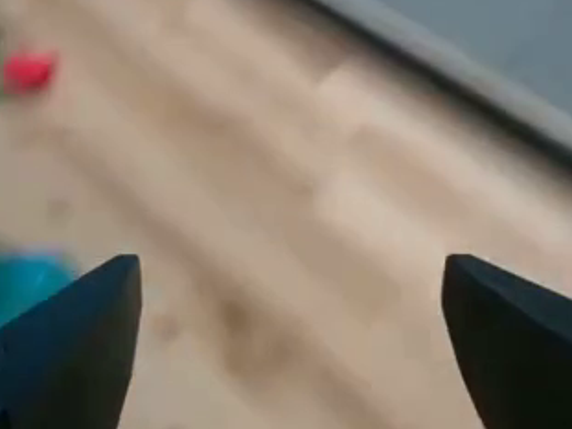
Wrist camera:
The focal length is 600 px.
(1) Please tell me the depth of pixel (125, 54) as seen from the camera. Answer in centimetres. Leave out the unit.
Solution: 54.7
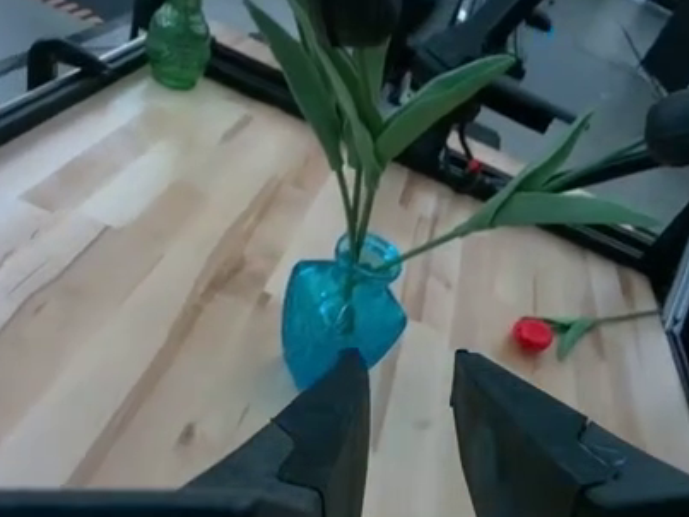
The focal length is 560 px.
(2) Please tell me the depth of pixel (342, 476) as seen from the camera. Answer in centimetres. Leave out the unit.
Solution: 6.8
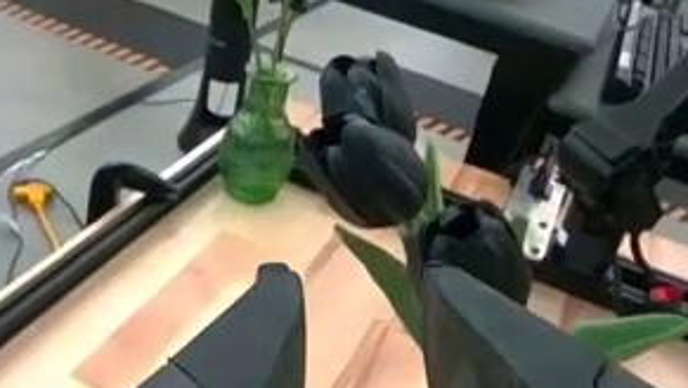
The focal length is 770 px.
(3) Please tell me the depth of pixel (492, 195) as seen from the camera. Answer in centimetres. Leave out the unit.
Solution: 87.3
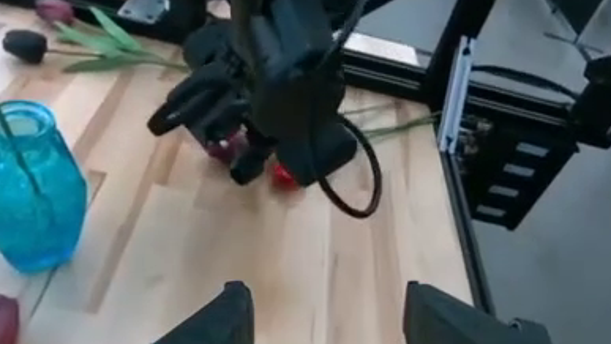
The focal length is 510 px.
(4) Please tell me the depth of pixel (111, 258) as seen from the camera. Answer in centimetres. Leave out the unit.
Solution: 41.7
